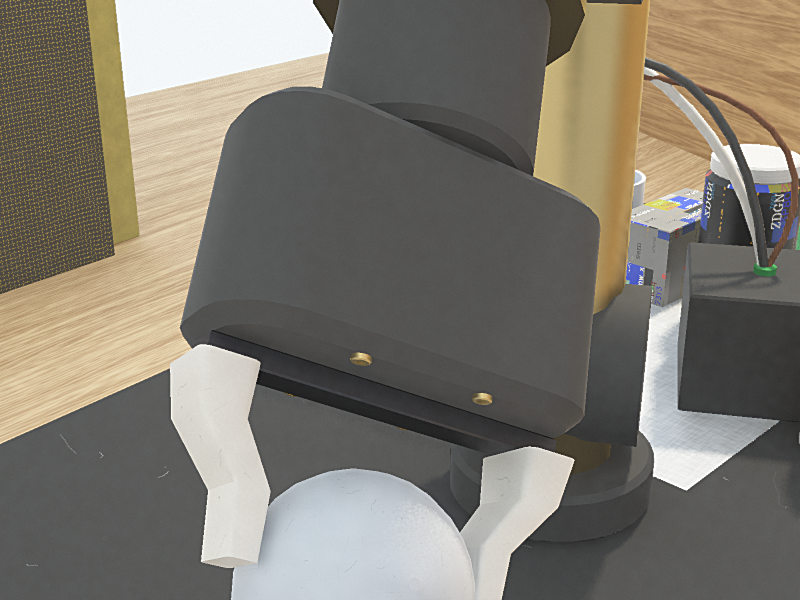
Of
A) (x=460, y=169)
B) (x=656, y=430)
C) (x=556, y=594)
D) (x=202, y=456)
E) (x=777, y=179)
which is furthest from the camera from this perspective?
(x=777, y=179)

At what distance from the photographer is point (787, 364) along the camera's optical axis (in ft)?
2.736

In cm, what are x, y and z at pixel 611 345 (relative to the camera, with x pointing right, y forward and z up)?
(12.8, 67.6, -2.7)

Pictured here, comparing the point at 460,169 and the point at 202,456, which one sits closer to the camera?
the point at 202,456

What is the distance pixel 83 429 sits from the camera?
2.784 feet

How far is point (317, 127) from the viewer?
265mm

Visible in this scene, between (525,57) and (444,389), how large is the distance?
9.3 cm

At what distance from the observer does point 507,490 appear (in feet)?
0.949

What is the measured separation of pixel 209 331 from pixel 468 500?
49.7 cm

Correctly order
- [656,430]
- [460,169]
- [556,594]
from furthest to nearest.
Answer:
[656,430]
[556,594]
[460,169]

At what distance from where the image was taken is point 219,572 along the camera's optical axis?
0.688 m

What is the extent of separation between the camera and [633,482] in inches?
28.18

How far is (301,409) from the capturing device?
0.875 metres

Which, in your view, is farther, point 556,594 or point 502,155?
point 556,594

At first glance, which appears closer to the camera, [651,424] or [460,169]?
[460,169]

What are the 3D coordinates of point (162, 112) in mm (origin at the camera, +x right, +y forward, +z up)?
(-1197, 5644, 945)

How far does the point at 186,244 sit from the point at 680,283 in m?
3.028

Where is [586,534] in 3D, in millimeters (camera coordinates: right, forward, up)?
(118, 708, -148)

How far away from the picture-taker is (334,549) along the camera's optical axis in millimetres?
240

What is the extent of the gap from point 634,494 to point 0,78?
302.8 centimetres

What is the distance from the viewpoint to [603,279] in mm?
682

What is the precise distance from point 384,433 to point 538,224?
0.566 meters

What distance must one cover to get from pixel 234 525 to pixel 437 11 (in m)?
0.140
